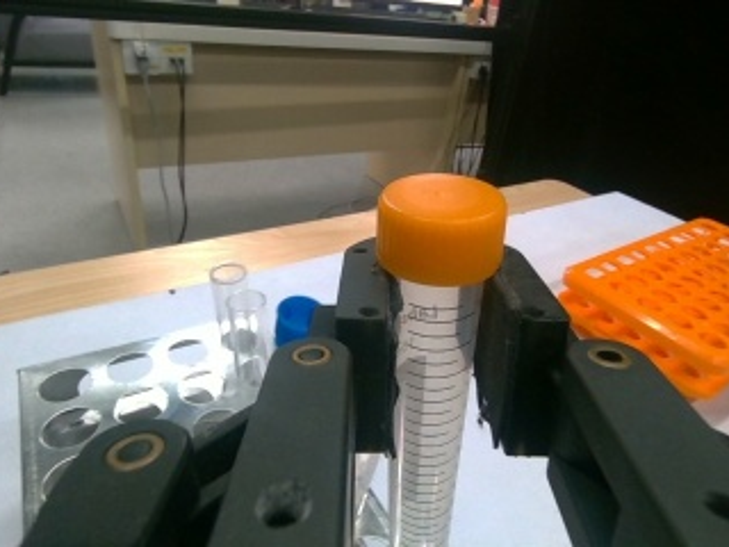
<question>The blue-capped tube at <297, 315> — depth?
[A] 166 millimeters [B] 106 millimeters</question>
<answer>A</answer>
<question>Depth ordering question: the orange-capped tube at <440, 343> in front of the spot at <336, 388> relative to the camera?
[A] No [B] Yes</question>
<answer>A</answer>
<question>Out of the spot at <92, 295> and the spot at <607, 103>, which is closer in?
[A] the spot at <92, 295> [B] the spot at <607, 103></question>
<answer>A</answer>
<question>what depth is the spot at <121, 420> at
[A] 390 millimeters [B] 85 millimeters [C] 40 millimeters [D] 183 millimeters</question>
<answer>D</answer>
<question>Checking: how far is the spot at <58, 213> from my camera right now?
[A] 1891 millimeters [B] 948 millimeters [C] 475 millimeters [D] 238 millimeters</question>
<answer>A</answer>
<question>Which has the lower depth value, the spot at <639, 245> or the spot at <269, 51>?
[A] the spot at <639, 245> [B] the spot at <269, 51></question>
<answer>A</answer>
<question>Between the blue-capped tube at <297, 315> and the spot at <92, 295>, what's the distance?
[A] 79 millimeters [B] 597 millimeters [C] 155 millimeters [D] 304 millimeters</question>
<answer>D</answer>
